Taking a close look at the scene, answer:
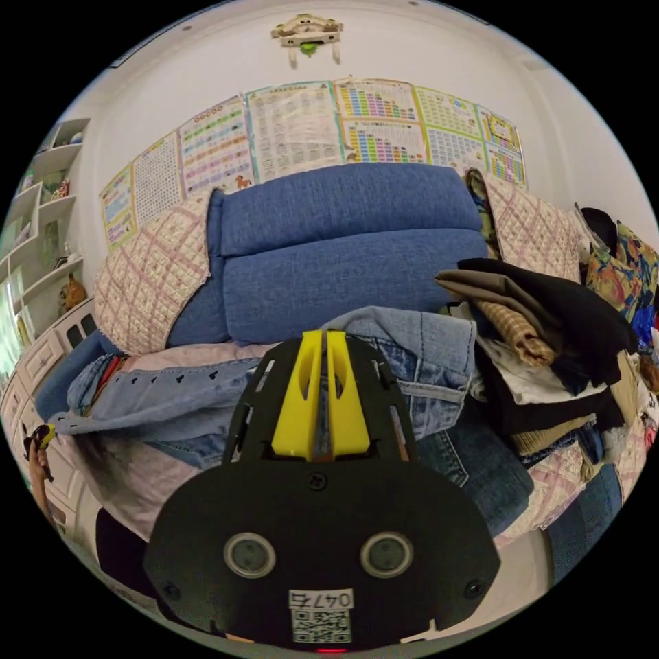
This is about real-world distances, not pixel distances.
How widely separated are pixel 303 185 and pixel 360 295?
1.940 ft

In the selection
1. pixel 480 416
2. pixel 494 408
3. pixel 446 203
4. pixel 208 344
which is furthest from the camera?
pixel 208 344

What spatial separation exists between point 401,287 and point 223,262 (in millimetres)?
890

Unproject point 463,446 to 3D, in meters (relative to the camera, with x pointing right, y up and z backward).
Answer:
(0.287, -0.241, -0.320)

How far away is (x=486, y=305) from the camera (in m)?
0.294

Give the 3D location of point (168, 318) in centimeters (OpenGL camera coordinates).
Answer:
(-89.8, 9.8, -82.5)

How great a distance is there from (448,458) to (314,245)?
0.884m

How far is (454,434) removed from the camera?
1.150 feet

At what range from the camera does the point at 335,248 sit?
78.0 cm

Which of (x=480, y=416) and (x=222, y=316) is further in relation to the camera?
(x=222, y=316)

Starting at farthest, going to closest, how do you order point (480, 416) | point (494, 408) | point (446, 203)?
point (446, 203)
point (480, 416)
point (494, 408)

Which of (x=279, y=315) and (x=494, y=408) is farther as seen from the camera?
(x=279, y=315)

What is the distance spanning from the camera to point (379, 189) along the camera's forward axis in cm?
70.9

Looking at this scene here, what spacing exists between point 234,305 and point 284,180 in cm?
66.9

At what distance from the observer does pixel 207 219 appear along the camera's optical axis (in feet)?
2.586

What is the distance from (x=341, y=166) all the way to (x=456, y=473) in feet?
3.949

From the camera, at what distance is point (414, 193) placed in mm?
711

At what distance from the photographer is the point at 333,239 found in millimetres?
798

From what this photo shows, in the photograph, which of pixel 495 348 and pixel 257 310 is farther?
pixel 257 310

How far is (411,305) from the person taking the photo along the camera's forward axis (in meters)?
0.782

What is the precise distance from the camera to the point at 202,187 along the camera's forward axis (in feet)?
3.336

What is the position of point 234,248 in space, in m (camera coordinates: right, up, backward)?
(-0.481, 0.430, -0.815)

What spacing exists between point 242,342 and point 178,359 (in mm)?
412
